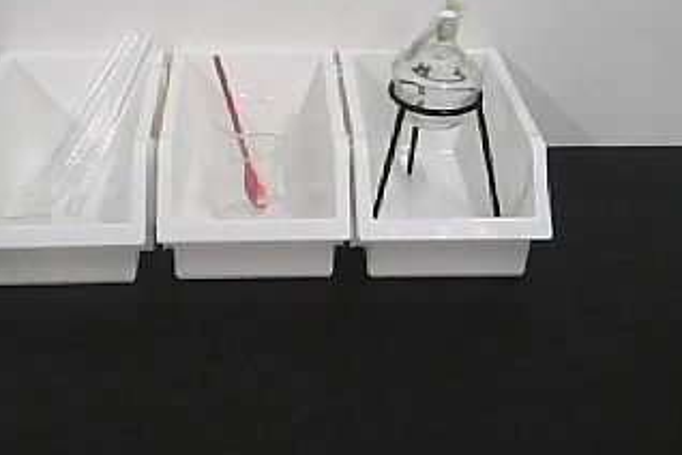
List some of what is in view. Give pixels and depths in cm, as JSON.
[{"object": "red stirring spatula", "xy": [256, 183], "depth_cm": 95.9}, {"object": "round glass flask", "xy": [438, 80], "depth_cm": 91.5}, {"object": "clear glass tubes", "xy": [138, 61], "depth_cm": 98.9}, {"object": "small beaker in bin", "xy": [228, 192], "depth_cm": 97.0}]
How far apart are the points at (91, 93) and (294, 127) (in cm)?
19.8
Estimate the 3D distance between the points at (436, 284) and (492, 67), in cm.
22.9
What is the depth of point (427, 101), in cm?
90.0
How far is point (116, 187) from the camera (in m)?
0.993
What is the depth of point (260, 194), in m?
0.957
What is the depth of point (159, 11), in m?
0.996
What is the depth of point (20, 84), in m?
0.999
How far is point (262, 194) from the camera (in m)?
0.957
